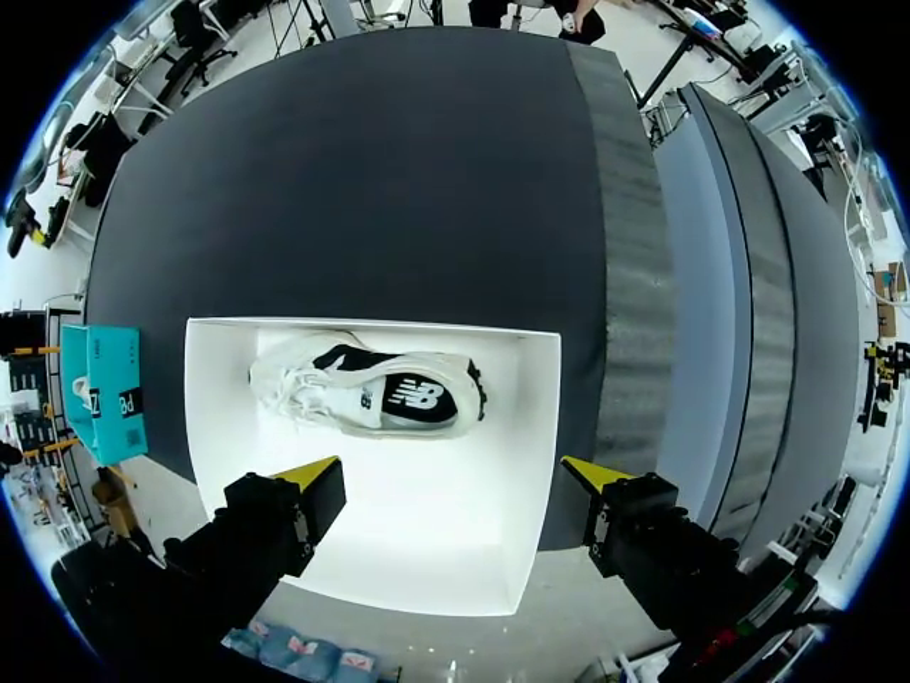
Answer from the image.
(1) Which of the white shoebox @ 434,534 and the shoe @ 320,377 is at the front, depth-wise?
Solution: The shoe is nearer the lens.
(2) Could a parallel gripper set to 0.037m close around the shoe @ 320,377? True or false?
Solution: false
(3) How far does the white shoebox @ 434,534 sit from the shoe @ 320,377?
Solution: It's about 0.268m.
